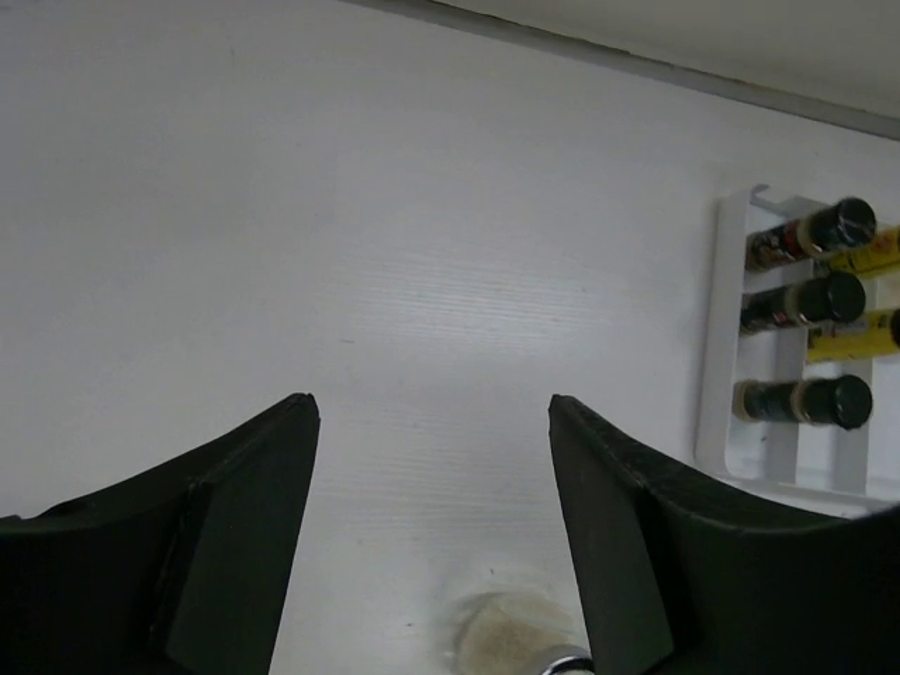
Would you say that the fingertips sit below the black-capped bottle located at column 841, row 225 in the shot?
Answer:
yes
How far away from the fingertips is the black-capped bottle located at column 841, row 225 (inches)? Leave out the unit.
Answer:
16.4
